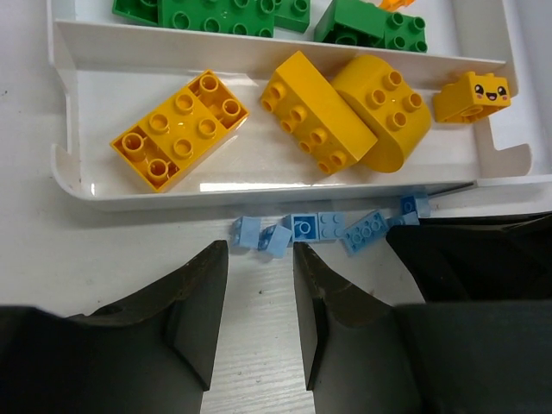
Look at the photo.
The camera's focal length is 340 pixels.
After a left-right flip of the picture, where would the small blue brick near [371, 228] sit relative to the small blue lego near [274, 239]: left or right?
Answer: left
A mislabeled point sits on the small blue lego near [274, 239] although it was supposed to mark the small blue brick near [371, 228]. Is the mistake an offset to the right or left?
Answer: left
